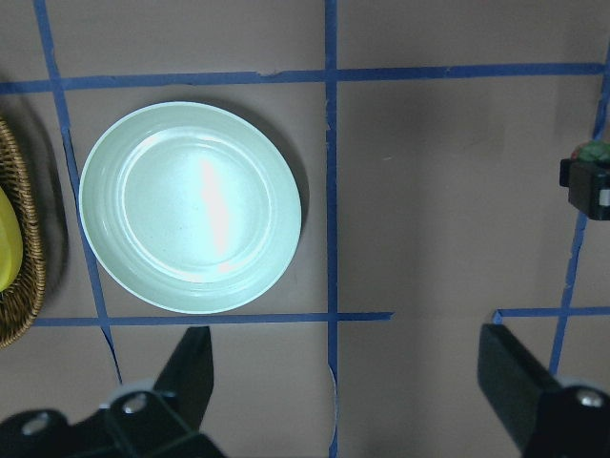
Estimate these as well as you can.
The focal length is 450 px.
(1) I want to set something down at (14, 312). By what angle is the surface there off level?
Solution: 39°.
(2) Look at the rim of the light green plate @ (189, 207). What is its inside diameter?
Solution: 187 mm.
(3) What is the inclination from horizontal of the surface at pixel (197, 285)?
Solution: 17°.
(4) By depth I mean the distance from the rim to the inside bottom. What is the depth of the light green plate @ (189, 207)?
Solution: 17 mm.
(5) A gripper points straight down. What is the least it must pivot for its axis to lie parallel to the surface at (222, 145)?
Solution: 77°.
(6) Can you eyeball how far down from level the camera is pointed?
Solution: 70°.
